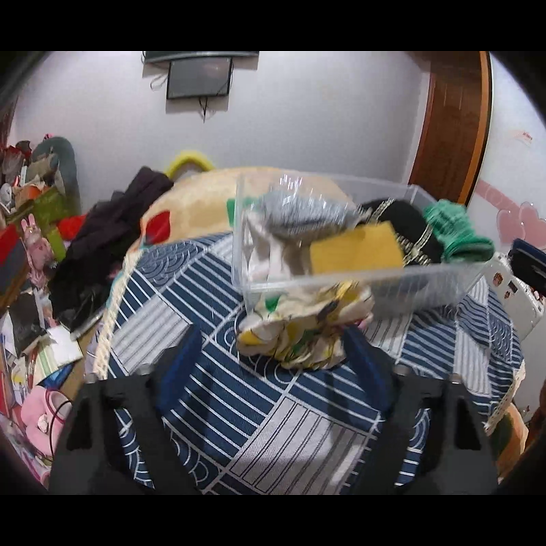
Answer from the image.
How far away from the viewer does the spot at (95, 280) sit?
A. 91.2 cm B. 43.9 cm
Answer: B
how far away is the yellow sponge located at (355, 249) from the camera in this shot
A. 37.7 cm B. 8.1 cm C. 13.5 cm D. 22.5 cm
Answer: C
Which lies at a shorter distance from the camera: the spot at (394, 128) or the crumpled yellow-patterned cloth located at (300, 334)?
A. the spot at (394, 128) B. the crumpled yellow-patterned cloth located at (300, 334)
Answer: B
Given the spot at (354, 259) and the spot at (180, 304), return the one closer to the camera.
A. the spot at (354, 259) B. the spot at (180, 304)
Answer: A
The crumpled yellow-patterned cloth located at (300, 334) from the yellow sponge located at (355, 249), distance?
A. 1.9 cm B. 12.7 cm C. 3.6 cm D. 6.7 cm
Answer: D
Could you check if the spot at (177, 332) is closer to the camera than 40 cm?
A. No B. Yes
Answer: B
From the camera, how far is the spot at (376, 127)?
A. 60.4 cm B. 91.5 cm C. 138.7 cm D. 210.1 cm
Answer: C
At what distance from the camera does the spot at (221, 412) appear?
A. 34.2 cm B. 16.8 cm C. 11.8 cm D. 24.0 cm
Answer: C
